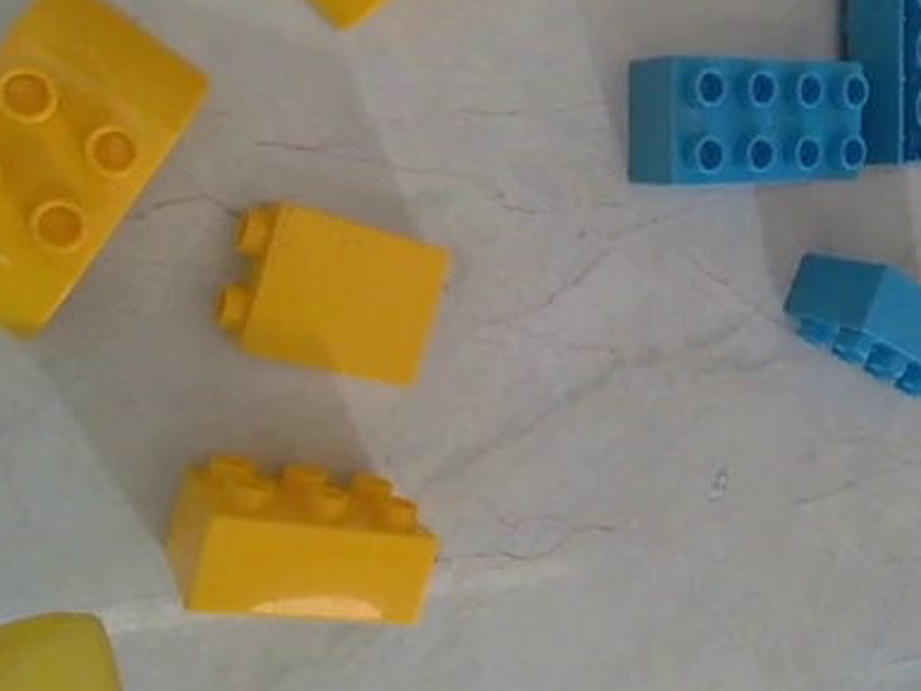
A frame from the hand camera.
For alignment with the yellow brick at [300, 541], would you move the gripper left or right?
Left.

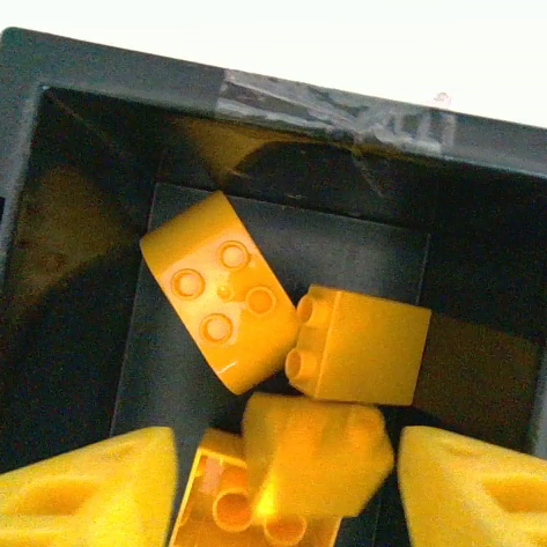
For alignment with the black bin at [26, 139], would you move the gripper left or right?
Left.

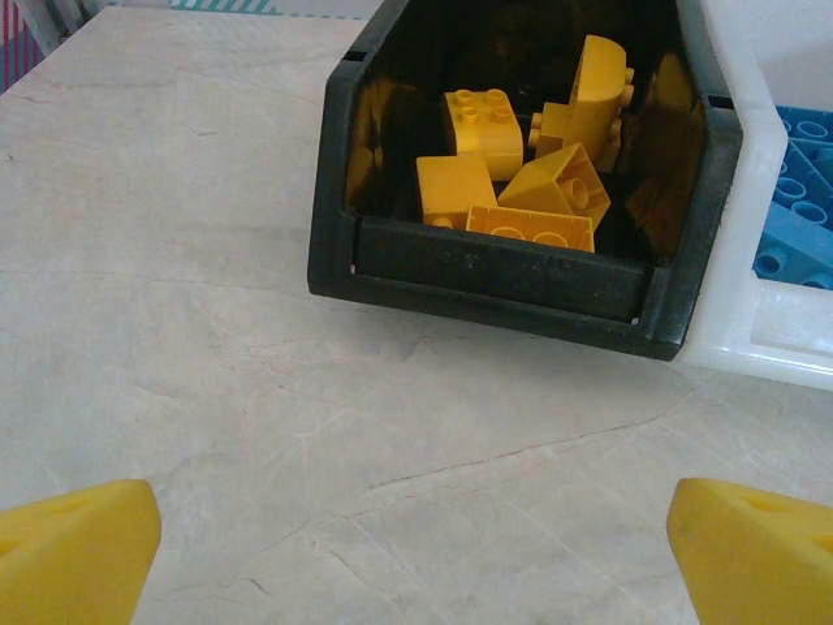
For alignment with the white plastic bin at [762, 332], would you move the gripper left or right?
Right.

